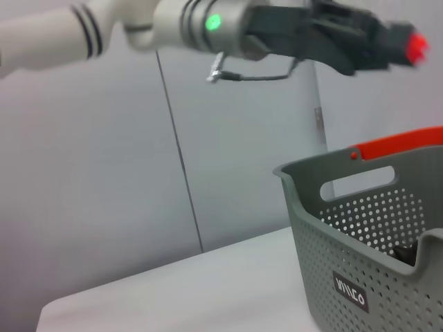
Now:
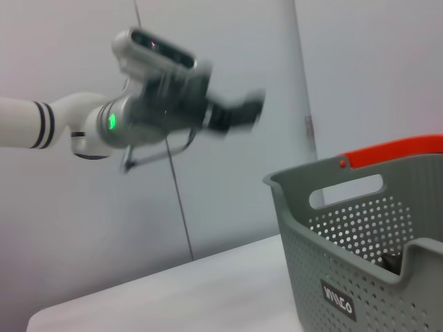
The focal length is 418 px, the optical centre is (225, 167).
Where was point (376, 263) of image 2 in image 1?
[388, 255]
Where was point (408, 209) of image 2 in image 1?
[420, 201]
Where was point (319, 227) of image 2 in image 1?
[330, 220]
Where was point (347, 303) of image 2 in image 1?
[360, 295]
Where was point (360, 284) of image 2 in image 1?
[373, 276]
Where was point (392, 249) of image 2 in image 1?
[403, 241]
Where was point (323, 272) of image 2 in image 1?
[335, 264]
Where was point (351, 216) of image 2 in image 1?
[362, 208]
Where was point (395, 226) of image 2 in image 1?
[407, 218]
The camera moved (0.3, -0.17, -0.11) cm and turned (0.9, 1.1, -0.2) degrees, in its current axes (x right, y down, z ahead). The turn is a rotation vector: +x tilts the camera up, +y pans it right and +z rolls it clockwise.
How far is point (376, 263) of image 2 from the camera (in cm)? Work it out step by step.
In image 1: (388, 255)
Lens distortion: small
Without the rotation = (388, 255) rotated by (-0.9, -1.1, 0.2) degrees = (379, 262)
Shift in x = 379 - 376 = 3 px, too small to triangulate
Estimated depth ≈ 58.7 cm
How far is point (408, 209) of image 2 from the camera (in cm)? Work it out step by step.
In image 1: (420, 201)
Lens distortion: small
Without the rotation = (420, 201) rotated by (-0.9, -1.1, 0.2) degrees = (410, 208)
Shift in x = 410 - 408 = 2 px, too small to triangulate
Estimated depth ≈ 59.0 cm
